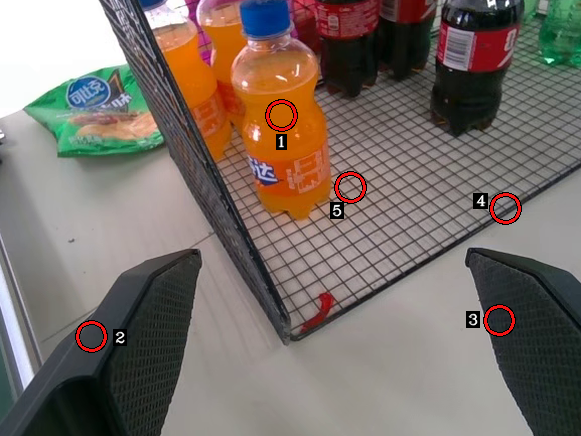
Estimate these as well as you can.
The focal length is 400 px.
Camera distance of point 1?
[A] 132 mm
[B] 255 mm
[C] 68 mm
[B]
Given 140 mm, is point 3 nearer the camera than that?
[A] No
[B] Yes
[B]
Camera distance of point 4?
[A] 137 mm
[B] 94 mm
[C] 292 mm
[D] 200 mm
[C]
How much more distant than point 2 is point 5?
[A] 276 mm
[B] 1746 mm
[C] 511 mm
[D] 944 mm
[A]
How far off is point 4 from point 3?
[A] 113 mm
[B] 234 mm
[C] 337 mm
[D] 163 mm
[B]
